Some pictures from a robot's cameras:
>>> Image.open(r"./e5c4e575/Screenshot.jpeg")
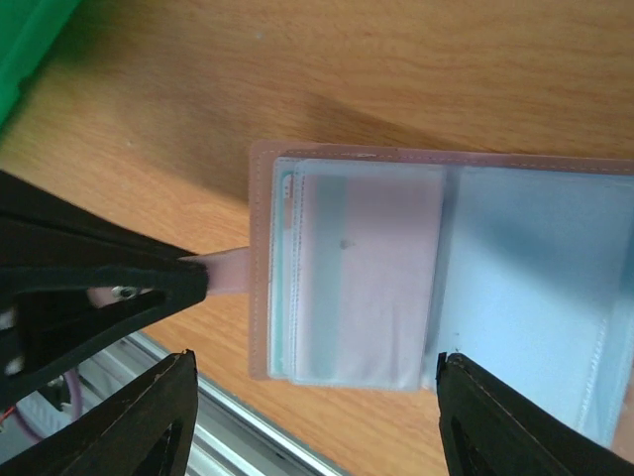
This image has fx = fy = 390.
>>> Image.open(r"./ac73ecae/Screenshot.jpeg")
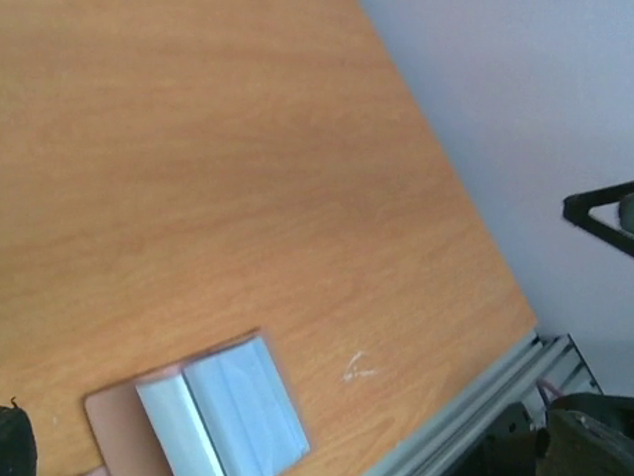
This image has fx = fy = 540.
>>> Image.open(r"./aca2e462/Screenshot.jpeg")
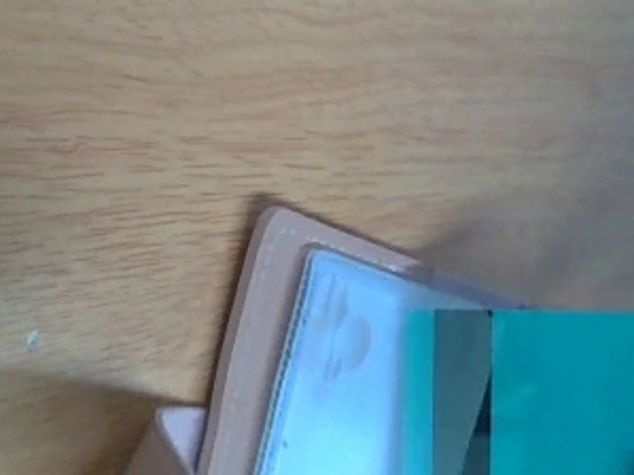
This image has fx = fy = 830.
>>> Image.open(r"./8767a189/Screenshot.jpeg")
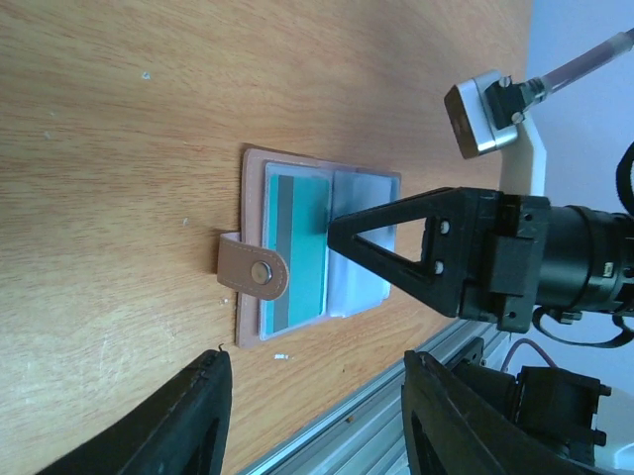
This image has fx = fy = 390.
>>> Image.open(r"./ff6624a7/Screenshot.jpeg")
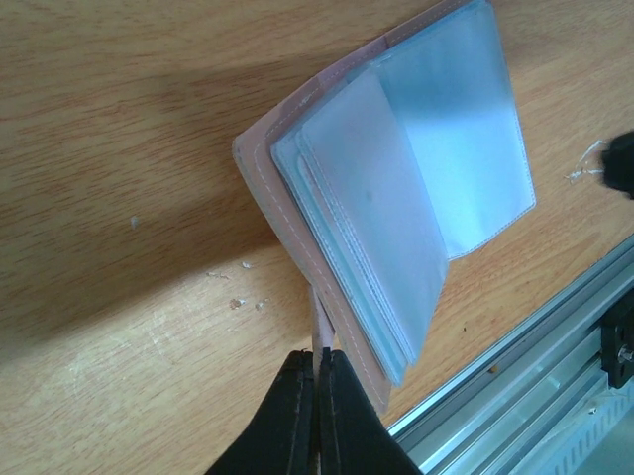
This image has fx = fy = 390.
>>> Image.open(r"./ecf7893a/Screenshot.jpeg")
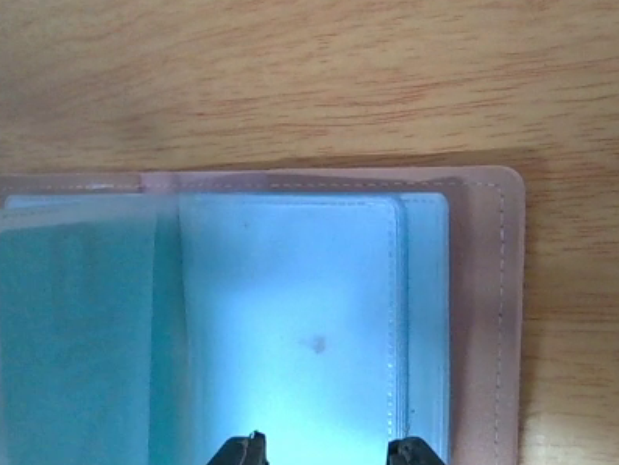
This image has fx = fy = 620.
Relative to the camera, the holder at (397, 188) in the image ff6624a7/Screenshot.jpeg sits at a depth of 14.0 centimeters.
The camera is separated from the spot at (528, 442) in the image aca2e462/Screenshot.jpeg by 19.2 centimeters.
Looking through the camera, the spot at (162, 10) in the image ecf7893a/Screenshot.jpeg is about 16.1 centimeters away.
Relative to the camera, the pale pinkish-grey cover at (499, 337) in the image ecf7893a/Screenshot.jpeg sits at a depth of 12.6 centimeters.
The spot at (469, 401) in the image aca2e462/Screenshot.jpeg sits 19.2 centimeters from the camera.
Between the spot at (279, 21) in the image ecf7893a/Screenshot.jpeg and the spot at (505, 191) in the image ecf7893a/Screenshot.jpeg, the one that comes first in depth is the spot at (505, 191) in the image ecf7893a/Screenshot.jpeg.
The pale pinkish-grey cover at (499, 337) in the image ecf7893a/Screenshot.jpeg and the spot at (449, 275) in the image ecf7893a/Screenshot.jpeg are 1.7 centimeters apart.
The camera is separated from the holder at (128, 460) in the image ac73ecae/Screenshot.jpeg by 32.8 centimeters.
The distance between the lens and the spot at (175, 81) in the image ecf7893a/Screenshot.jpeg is 16.1 centimeters.
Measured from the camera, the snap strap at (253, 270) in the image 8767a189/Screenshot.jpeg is 16.6 centimeters away.
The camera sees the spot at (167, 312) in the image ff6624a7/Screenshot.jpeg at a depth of 12.9 centimeters.
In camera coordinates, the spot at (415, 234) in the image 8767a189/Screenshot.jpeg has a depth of 36.0 centimeters.
